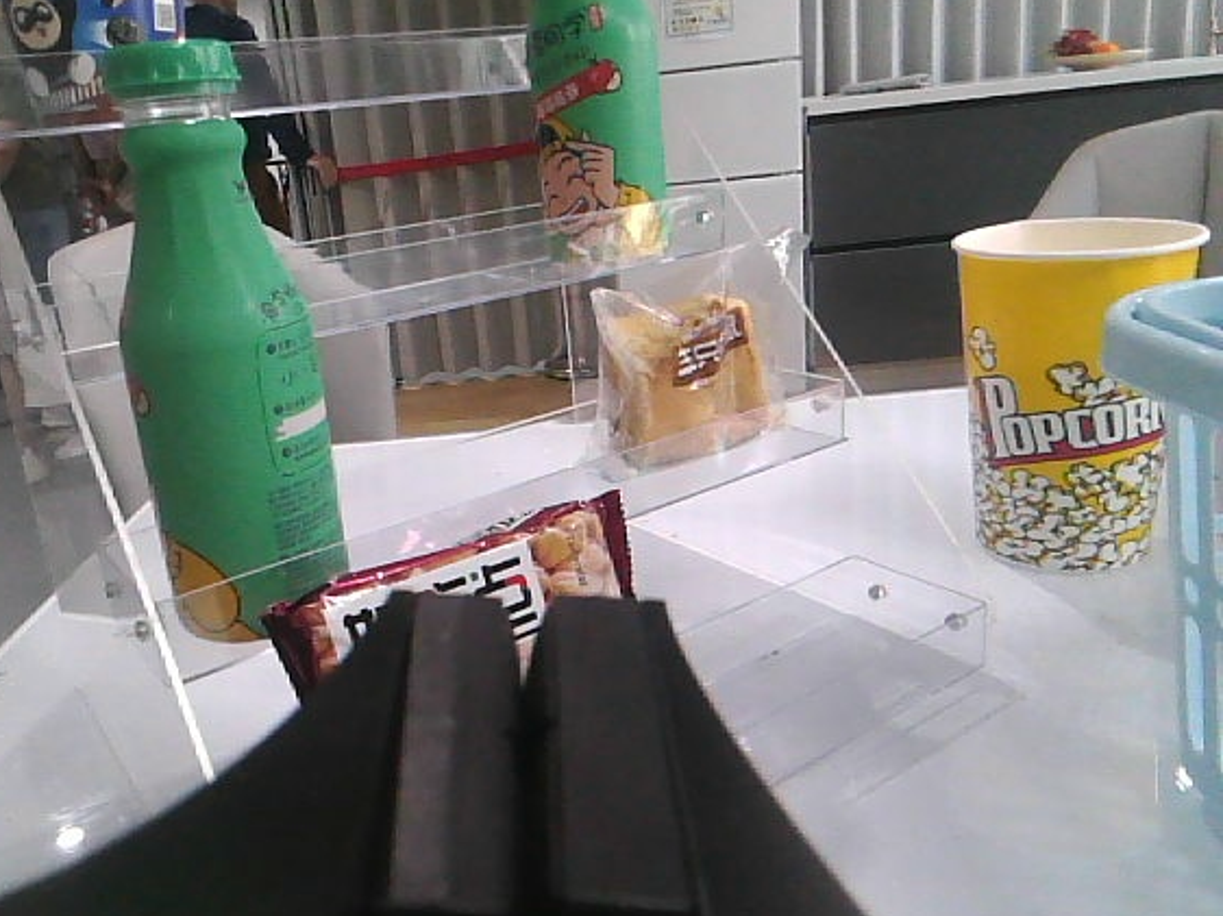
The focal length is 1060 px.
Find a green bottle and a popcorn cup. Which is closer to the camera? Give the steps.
Green bottle: at (223, 347), depth ≈ 35.5 cm
Popcorn cup: at (1060, 392), depth ≈ 54.7 cm
Depths: 35.5 < 54.7
Closer to the camera: green bottle
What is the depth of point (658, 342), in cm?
47.6
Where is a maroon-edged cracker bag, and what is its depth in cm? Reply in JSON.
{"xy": [486, 573], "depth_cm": 37.7}
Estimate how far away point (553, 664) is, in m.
0.10
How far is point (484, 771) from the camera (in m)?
0.09
